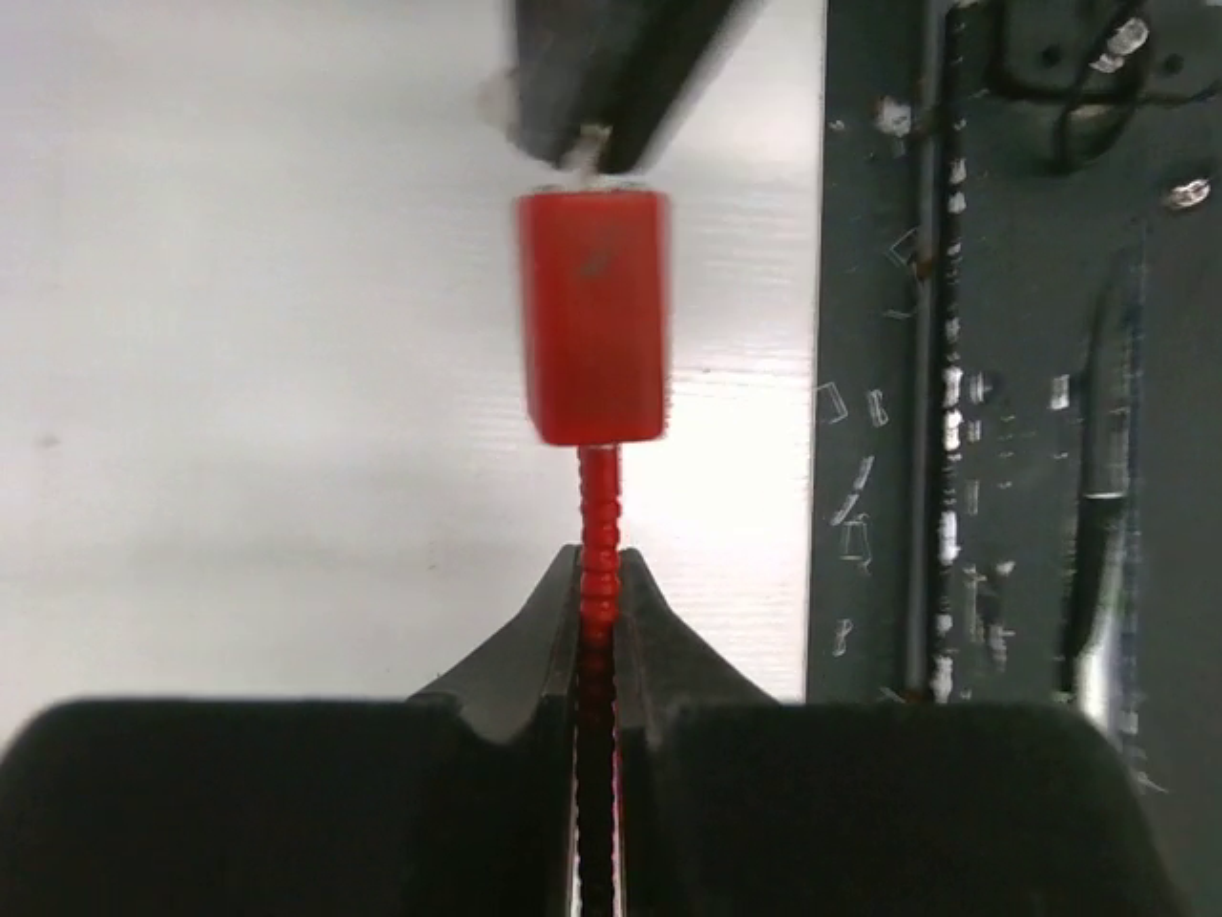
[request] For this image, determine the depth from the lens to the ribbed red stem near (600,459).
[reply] 9.8 centimetres, roughly.
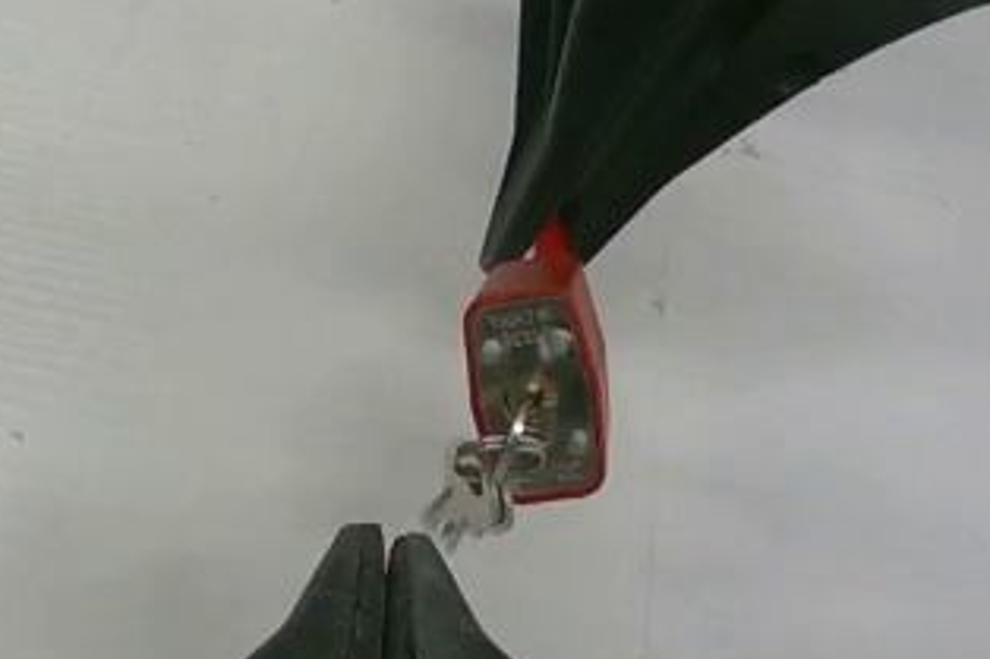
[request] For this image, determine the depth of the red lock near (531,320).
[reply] 18.6 centimetres, roughly.
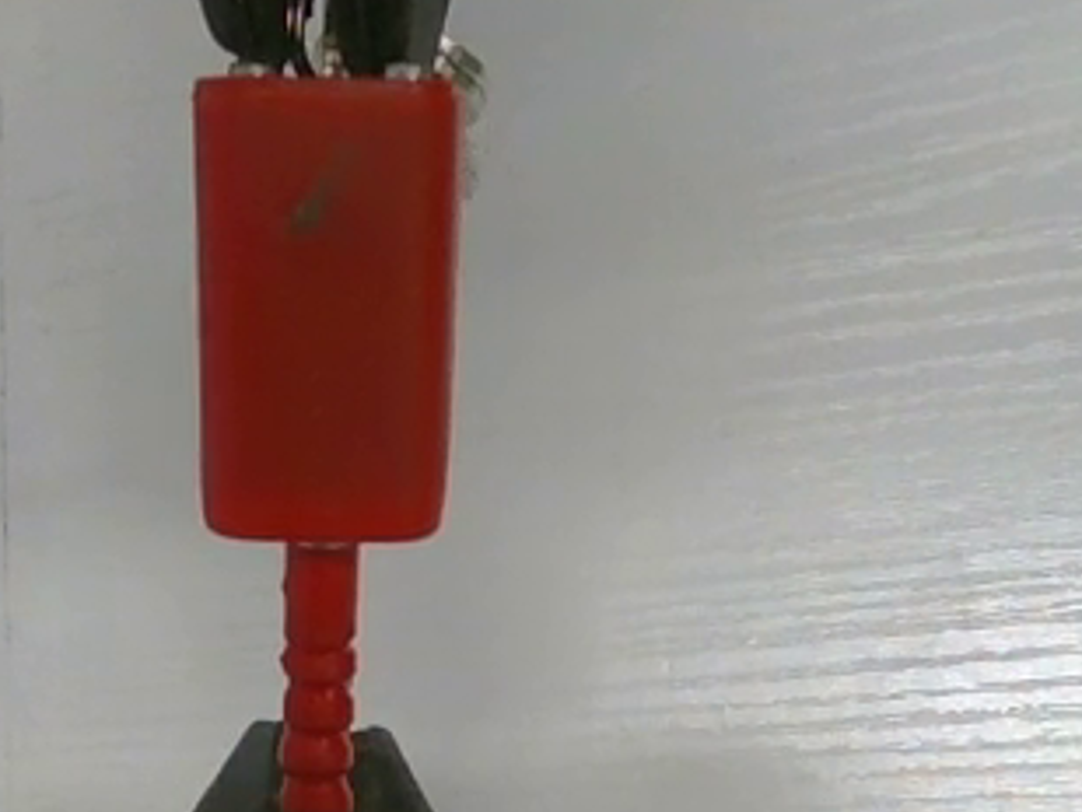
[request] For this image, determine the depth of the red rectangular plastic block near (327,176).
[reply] 8.8 centimetres, roughly.
